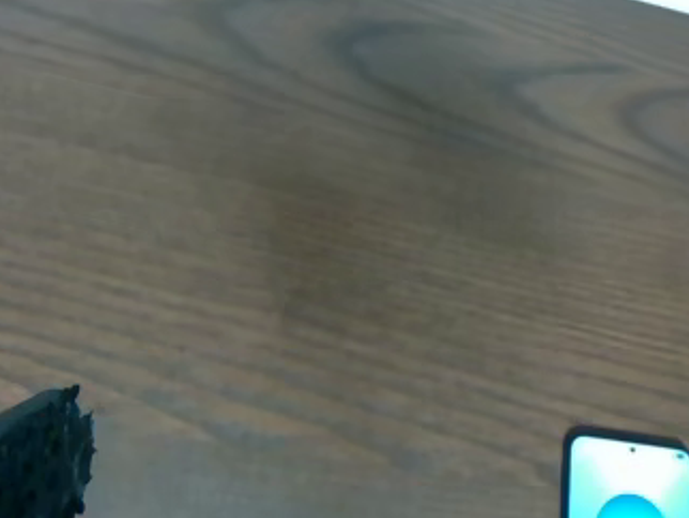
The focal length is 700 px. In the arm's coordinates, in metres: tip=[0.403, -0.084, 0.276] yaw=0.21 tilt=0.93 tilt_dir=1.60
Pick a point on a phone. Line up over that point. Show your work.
Phone: pixel (628, 493)
Going straight down, the gripper lands at: (286, 496)
Offset right in the image ≈ 0.181 m
Offset up in the image ≈ 0.004 m
Image right, in the arm's axes = (cos(yaw), sin(yaw)) = (cos(0.21), sin(0.21)) = (0.978, 0.208)
Image up, in the arm's axes = (-sin(yaw), cos(yaw)) = (-0.208, 0.978)
Move = offset right × image right + offset up × image up = 0.181 × (0.978, 0.208) + 0.004 × (-0.208, 0.978) = (0.176, 0.042) m
Goal = tip + move = (0.403, -0.084) + (0.176, 0.042) = (0.579, -0.042) m
Length of the move = √(0.176² + 0.042²) = 0.181 m
Lined up to begin with (within 0.02 m)? 0.181 ≥ 0.02, so no
